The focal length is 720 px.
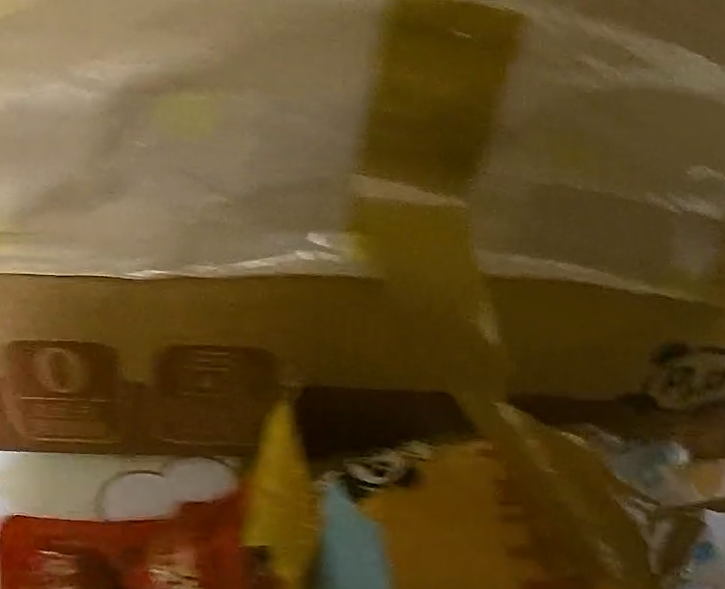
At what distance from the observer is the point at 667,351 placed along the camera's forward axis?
19.6 cm

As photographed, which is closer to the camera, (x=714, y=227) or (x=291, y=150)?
(x=291, y=150)

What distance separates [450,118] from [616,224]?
0.167 feet

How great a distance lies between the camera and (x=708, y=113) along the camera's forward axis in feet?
0.48

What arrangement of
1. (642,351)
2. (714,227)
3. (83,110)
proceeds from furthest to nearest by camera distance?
(642,351) > (714,227) > (83,110)

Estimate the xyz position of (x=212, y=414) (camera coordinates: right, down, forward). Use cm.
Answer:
(-4.2, 3.2, 19.6)

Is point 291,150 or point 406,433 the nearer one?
point 291,150

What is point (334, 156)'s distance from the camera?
0.476ft

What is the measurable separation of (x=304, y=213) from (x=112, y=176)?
0.136 ft

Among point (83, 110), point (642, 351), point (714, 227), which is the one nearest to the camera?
point (83, 110)

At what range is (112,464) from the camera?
0.686 ft

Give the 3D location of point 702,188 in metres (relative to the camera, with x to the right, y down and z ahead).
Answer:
(0.080, -0.028, 0.159)

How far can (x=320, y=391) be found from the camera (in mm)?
194

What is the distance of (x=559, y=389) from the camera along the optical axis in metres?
0.20

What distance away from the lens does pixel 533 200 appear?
0.16 m

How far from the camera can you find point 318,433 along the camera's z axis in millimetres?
206

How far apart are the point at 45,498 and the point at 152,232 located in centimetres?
9.8

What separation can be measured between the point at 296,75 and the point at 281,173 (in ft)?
0.07

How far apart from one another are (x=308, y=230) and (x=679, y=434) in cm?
15.4

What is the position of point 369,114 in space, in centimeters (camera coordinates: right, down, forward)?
(0.1, -3.6, 14.0)

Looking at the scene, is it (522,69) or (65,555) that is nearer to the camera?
(522,69)

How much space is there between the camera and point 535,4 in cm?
12.8

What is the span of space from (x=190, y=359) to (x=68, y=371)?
0.03 m
